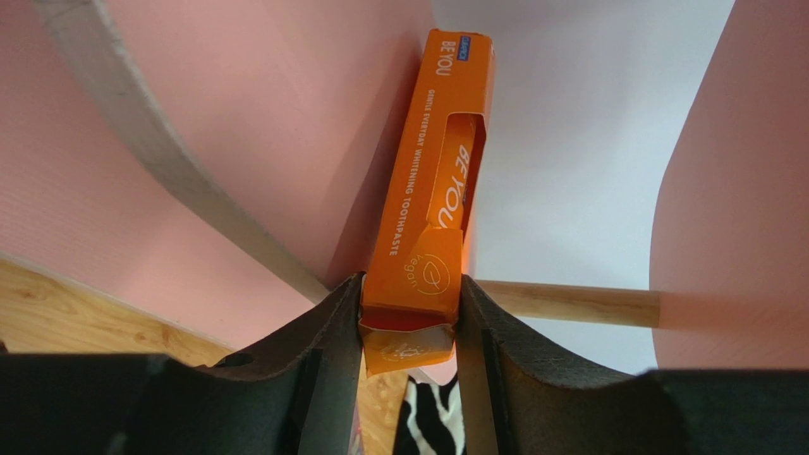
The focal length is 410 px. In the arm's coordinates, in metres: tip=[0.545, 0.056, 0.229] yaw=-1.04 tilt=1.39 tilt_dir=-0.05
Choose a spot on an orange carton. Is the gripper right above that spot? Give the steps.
Orange carton: at (419, 263)
Where the gripper would land: (61, 275)
Error right in the picture ≈ -0.017 m, after correcting for the viewing angle (in raw pixels, the point is right of the landing spot)
Error up in the picture ≈ 0.007 m
Picture right, in the arm's axes = (cos(yaw), sin(yaw)) = (cos(-1.04), sin(-1.04)) = (0.506, -0.862)
Picture up, in the arm's axes = (-sin(yaw), cos(yaw)) = (0.862, 0.506)
Move = error right × picture right + error up × picture up = -0.017 × (0.506, -0.862) + 0.007 × (0.862, 0.506) = (-0.003, 0.018) m
Target = tip + move = (0.545, 0.056) + (-0.003, 0.018) = (0.542, 0.074) m
Distance to move = √((-0.003)² + 0.018²) = 0.018 m
Lined up (within 0.02 m)? 0.018 < 0.02, so yes
